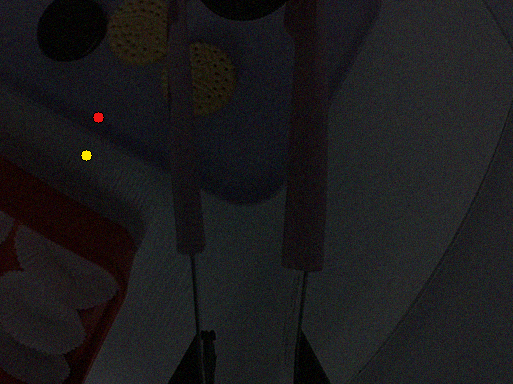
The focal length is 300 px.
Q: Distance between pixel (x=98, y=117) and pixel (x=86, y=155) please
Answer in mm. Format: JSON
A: {"result_mm": 28}
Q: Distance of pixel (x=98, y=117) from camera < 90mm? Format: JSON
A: {"result": false}
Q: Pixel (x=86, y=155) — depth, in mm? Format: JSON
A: {"result_mm": 179}
